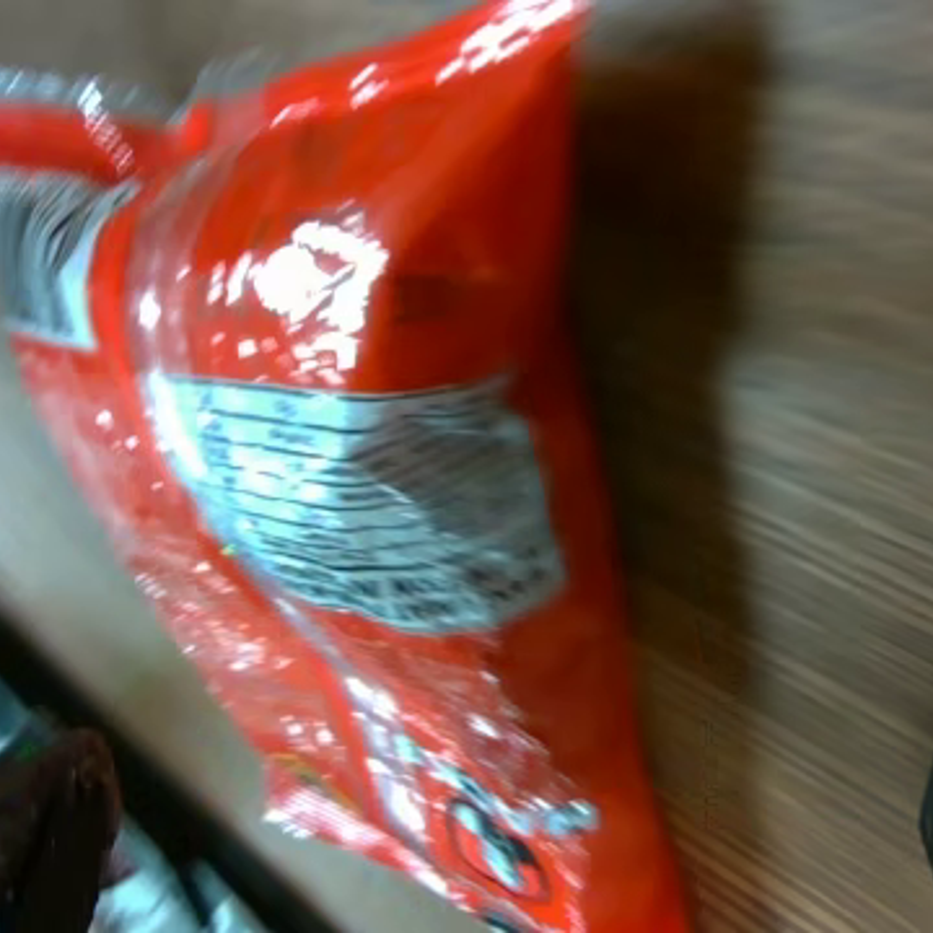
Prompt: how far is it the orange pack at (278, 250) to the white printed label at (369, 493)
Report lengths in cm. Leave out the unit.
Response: 2.5

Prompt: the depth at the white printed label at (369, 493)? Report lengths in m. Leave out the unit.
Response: 0.083

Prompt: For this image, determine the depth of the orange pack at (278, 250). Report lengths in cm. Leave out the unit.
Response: 7.8

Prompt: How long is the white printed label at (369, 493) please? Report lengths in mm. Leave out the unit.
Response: 41

